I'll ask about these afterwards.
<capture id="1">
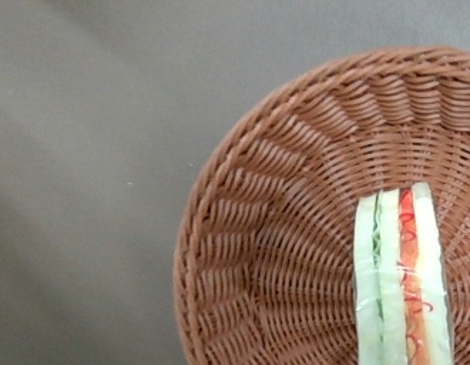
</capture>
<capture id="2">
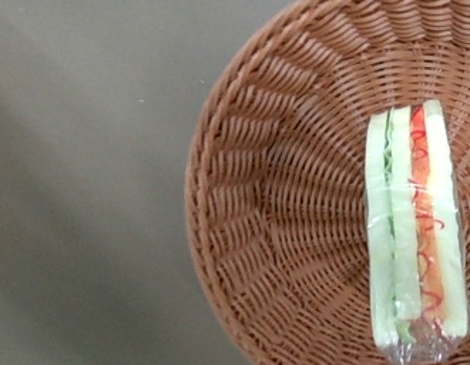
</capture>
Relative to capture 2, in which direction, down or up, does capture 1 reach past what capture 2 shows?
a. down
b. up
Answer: b. up
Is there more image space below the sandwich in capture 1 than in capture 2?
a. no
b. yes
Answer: a. no
